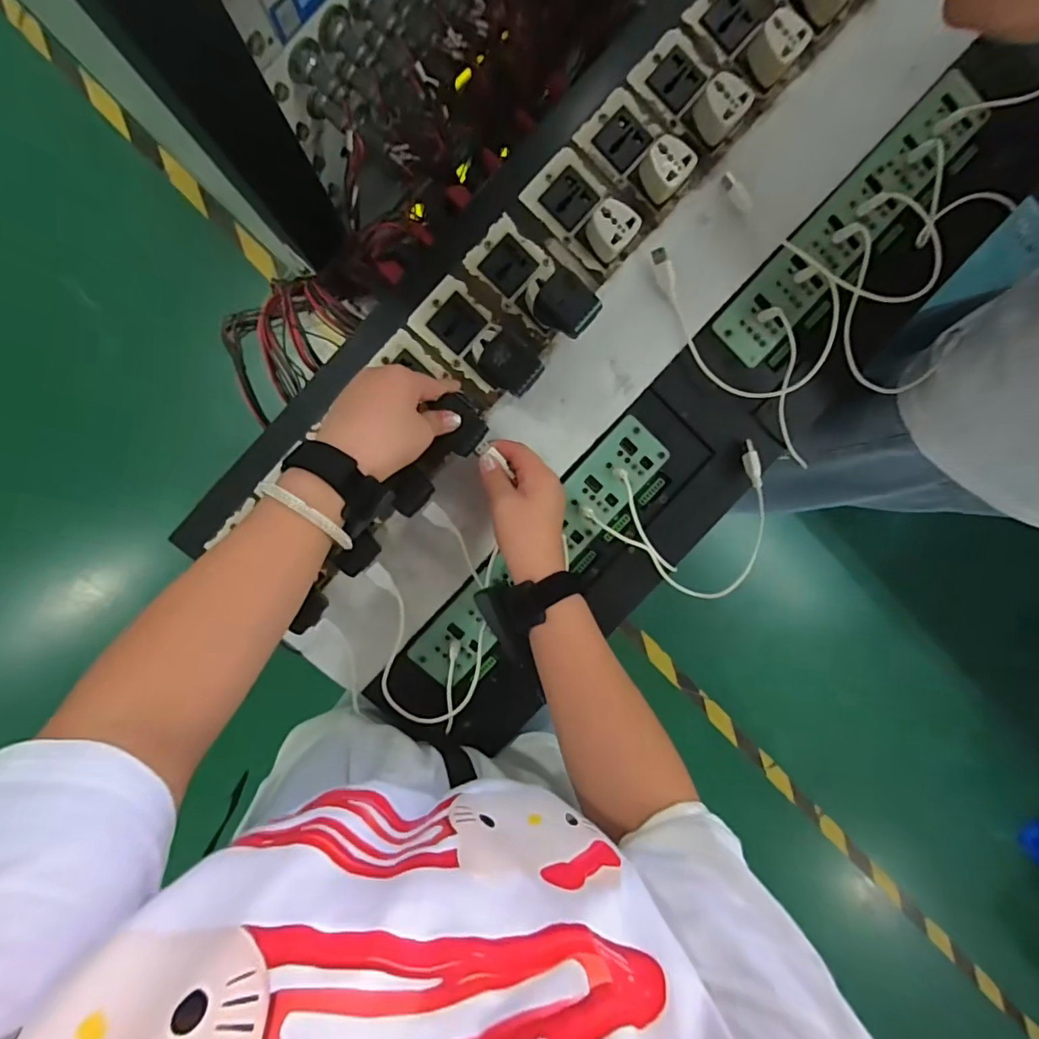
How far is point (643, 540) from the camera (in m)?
0.48
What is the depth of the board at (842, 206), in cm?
49.1
